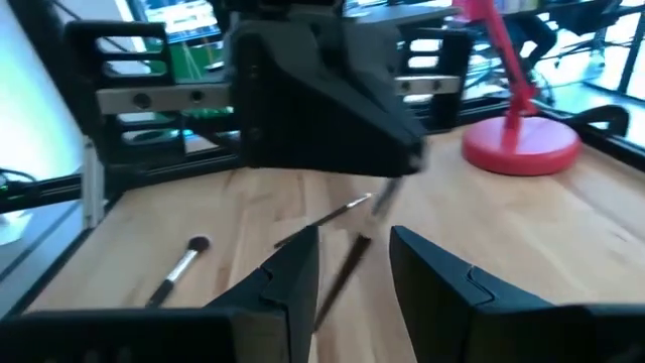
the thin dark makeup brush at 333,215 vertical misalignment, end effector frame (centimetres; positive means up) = -13.0
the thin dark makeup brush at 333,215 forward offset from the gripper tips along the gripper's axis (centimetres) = 27.7
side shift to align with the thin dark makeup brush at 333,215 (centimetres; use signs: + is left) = +0.6
